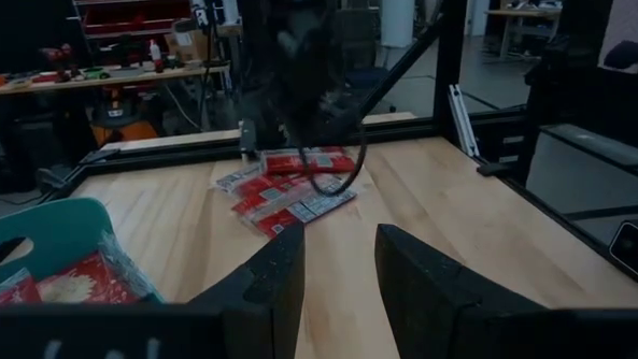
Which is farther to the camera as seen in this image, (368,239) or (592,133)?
(592,133)

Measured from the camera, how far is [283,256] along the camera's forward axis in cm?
8.0

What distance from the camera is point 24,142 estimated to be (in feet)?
7.615

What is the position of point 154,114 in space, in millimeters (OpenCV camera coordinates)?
(-1296, -512, 2707)

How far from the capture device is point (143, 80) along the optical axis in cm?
247.0

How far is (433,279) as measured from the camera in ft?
0.225

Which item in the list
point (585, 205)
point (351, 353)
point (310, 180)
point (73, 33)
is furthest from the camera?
point (73, 33)

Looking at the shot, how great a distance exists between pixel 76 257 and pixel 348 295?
0.885ft

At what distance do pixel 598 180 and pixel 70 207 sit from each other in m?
2.794

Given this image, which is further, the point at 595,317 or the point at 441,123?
the point at 441,123

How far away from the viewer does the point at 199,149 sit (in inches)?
26.91

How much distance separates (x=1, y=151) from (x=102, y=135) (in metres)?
0.637

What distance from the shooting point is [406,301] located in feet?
0.265

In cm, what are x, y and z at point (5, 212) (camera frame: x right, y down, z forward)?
(-200.4, 21.0, 217.2)

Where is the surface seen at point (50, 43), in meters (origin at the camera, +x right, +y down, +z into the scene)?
(-2.632, -1.332, 3.326)

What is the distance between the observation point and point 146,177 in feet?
2.031

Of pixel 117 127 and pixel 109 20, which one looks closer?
pixel 117 127

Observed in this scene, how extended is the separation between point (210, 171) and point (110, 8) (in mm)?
3728

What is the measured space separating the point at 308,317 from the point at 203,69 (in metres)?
2.612

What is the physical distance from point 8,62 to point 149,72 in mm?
1876

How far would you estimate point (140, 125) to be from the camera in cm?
250.0

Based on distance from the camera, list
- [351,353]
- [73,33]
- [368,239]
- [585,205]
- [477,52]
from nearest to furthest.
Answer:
[351,353] < [368,239] < [585,205] < [73,33] < [477,52]

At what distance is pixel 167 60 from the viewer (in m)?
2.738
